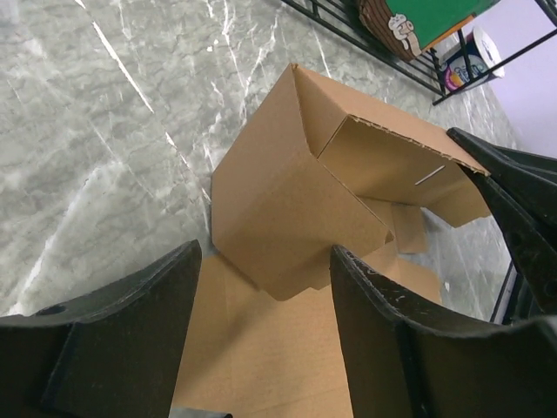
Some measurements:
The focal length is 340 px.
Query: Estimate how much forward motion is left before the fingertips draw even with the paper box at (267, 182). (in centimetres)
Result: 2.4 cm
